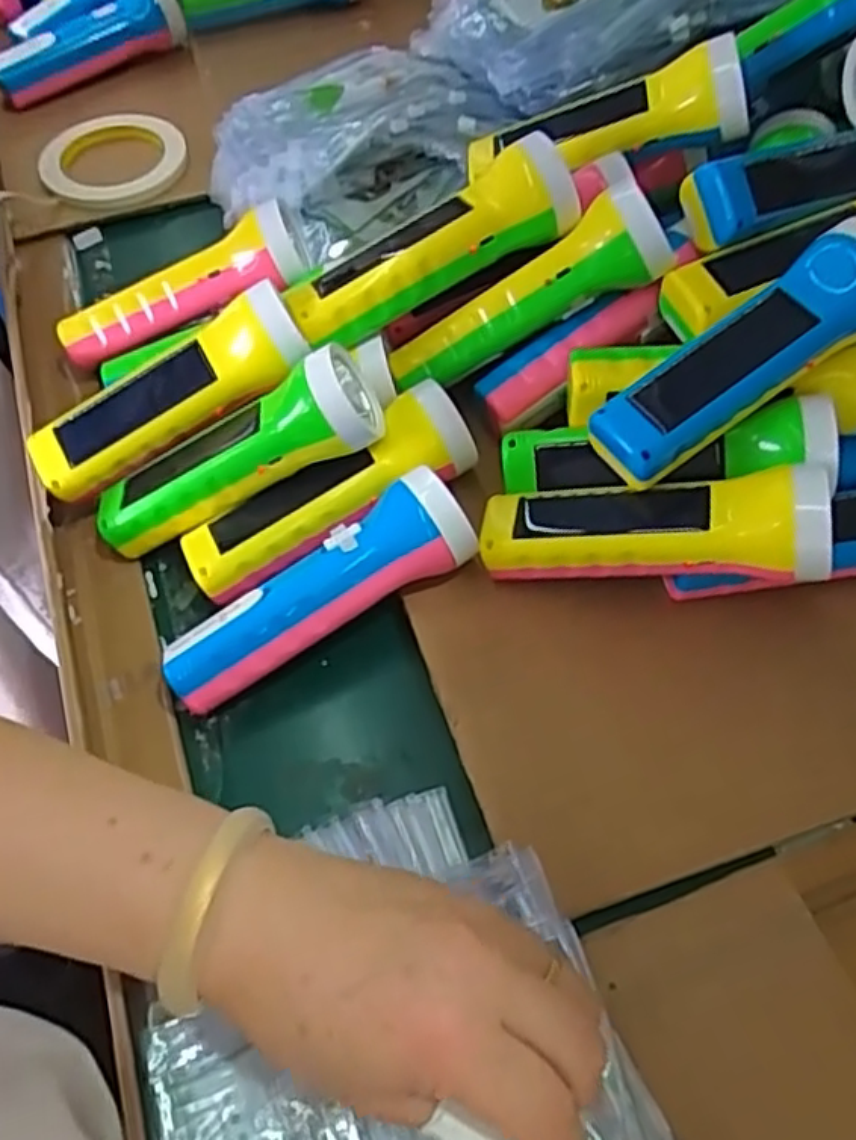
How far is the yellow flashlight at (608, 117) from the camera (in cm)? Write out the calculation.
Endpoints: (467, 152), (748, 100)
Actual size ≈ 16.7 cm
Size in the image = √((748 - 467)² + (152 - 100)²) = 286 px
Focal length ≈ 850 px
Distance from the camera = focal length × actual size / size in the image = 850 × 16.7 / 286 = 49.6 cm
